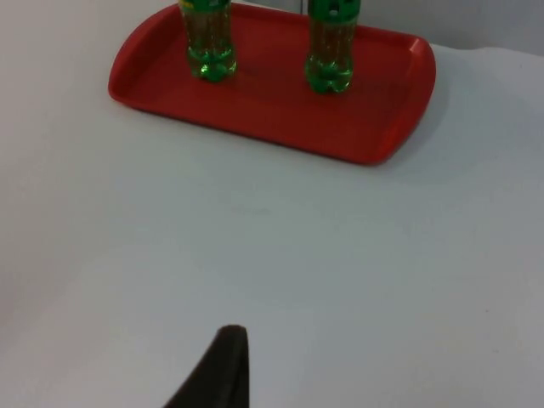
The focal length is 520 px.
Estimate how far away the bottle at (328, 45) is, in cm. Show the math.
Physical size ≈ 4.7 cm
Edge pixels: (310, 44), (351, 47)
Apparent size = √((351 - 310)² + (47 - 44)²) = 41 px
Depth = focal length · physical size / apparent size = 520 · 4.7 / 41 = 59.6 cm
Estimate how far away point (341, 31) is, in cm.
57.7
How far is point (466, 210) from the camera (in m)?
0.516
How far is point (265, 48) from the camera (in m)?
0.708
